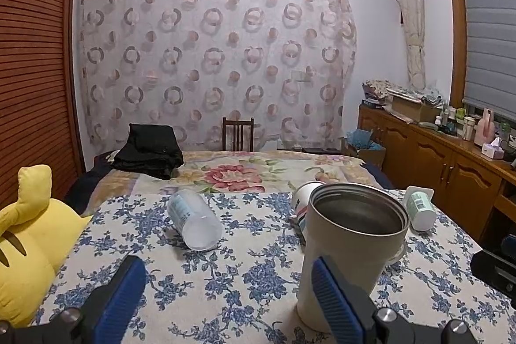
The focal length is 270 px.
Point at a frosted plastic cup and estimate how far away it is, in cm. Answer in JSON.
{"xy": [195, 219], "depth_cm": 34.6}
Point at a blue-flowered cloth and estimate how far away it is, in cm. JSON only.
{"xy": [224, 336], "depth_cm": 23.7}
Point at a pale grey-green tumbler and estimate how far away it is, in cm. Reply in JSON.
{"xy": [346, 248], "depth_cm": 18.0}
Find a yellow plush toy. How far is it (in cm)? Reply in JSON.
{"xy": [15, 253], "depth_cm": 44.4}
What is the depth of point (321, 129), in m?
2.181
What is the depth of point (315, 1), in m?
1.730
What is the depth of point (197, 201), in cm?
37.8
